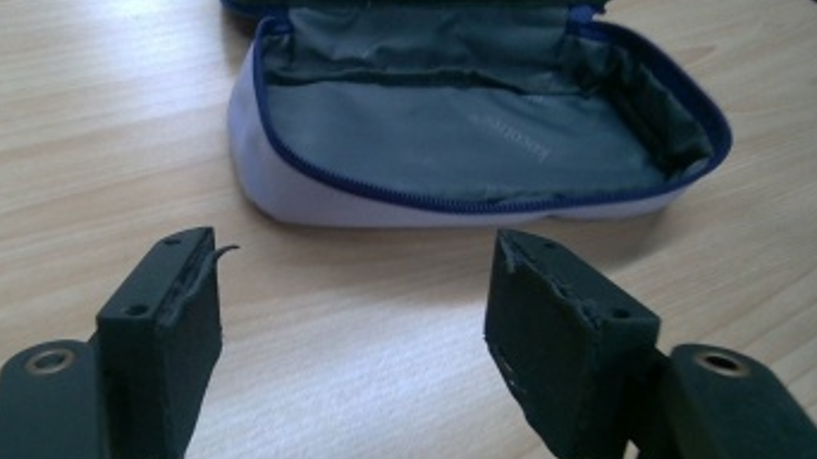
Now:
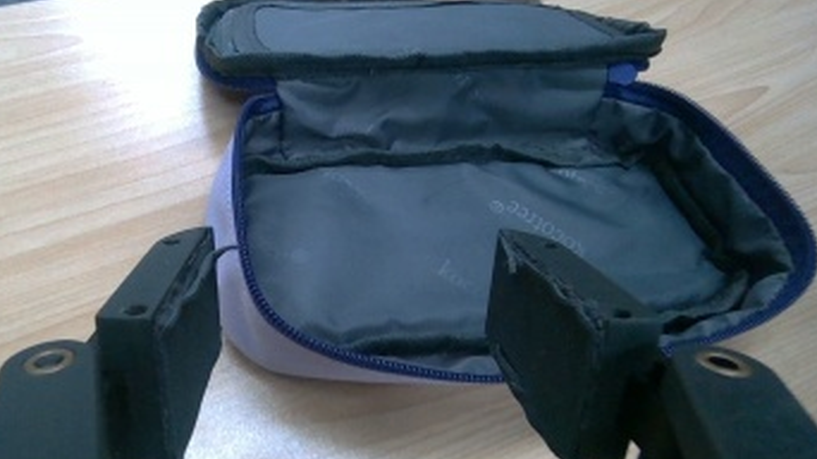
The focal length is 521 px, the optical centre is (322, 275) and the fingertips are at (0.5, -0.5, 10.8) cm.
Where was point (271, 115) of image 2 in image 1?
[283, 37]
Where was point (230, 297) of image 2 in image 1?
[250, 157]
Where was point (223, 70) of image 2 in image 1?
out of view
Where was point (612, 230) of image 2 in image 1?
[572, 139]
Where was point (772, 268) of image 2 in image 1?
[697, 157]
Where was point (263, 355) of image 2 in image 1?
[275, 202]
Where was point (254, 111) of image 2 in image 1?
[268, 31]
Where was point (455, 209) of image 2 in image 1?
[439, 119]
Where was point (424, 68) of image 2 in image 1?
[412, 2]
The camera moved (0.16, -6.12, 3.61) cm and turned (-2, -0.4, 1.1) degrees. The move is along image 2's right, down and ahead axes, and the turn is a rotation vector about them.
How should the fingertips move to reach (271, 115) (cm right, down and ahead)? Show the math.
Match in image 1: (283, 37)
Lens distortion: small
With the camera's turn undone = (283, 37) rotated by (2, 0.4, -1.1) degrees = (281, 16)
Parallax in y = 16 - 115 = -99 px
Pixels from centre = 16 - 275 = -259 px
Depth = (focal length * move down - pixels from centre * move ahead) / parallax = (521 * (-6.12) - (-259) * 3.61) / (-99) = (-3188.52 - (-934.99)) / (-99) = -2253.53 / (-99) = 22.8 cm
Right of the camera = (x - centre x) * depth / focal length = (271 - 322) * 22.8 / 521 = -2.2 cm
Down from the camera = (y - centre y) * depth / focal length = (115 - 275) * 22.8 / 521 = -7.0 cm
From the fingertips = (right, down, depth) - fingertips = (-2.2, -7.0, 22.8) - (0.5, -0.5, 10.8) = (-2.7, -6.5, 12.0) cm
Is that point where the fingertips would close? no
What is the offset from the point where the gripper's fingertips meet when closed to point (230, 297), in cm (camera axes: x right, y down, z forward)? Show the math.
Match in image 1: (250, 157)
Lens distortion: small
With the camera's turn undone = (250, 157) rotated by (2, 0.4, -1.1) degrees = (251, 139)
Parallax in y = 139 - 297 = -158 px
Pixels from centre = 139 - 275 = -136 px
Depth = (focal length * move down - pixels from centre * move ahead) / parallax = (521 * (-6.12) - (-136) * 3.61) / (-158) = (-3188.52 - (-490.96)) / (-158) = -2697.56 / (-158) = 17.1 cm
Right of the camera = (x - centre x) * depth / focal length = (230 - 322) * 17.1 / 521 = -3.0 cm
Down from the camera = (y - centre y) * depth / focal length = (297 - 275) * 17.1 / 521 = 0.7 cm
From the fingertips = (right, down, depth) - fingertips = (-3.0, 0.7, 17.1) - (0.5, -0.5, 10.8) = (-3.5, 1.2, 6.3) cm
Is that point where the fingertips would close? no
